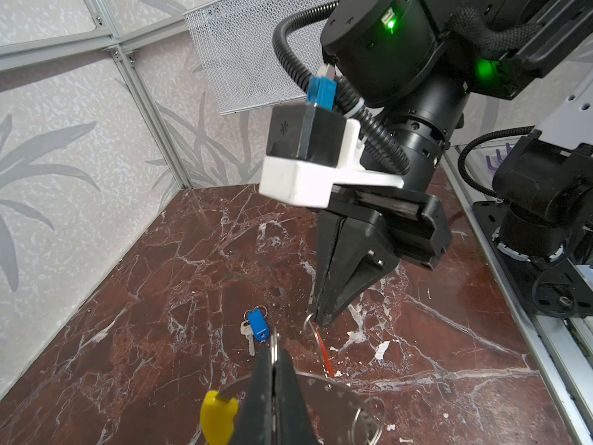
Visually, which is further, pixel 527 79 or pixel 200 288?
pixel 200 288

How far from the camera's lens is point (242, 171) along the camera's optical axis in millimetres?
768

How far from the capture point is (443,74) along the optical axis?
0.191 metres

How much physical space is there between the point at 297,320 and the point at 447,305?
20.2 cm

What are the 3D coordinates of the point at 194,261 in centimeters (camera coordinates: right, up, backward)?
(-21.4, -7.5, -50.0)

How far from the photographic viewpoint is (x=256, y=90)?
0.553m

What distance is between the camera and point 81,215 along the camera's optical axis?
506 millimetres

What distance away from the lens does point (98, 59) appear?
54.3cm

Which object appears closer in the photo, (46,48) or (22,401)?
(22,401)

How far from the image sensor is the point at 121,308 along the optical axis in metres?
0.439

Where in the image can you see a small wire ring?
(367,420)

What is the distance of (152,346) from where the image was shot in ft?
1.223

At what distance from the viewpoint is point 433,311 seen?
34.5cm

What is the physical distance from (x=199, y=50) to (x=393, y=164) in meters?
0.521

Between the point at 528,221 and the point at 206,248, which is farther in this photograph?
the point at 206,248

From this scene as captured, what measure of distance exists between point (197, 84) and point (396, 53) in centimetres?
61.2

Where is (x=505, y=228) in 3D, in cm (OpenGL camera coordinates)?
(28.4, -0.8, -36.9)

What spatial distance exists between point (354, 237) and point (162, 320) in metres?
0.384
